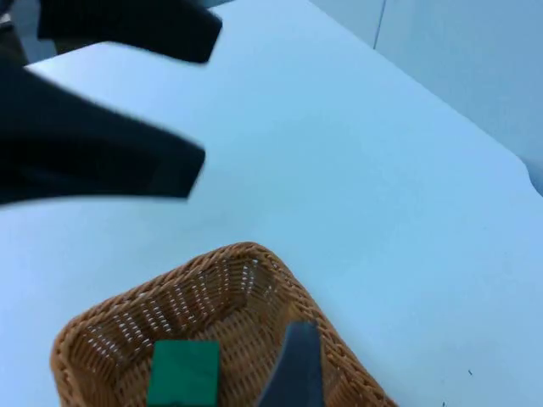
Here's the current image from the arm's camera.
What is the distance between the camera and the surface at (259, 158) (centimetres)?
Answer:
60.7 cm
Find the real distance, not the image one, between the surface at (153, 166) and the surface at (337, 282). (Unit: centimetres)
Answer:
37.6 cm
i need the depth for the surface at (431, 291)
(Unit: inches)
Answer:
19.9 in
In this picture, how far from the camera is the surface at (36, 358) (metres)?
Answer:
0.443 m
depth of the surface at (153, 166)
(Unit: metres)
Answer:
0.150 m
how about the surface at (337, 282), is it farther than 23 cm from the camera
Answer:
Yes
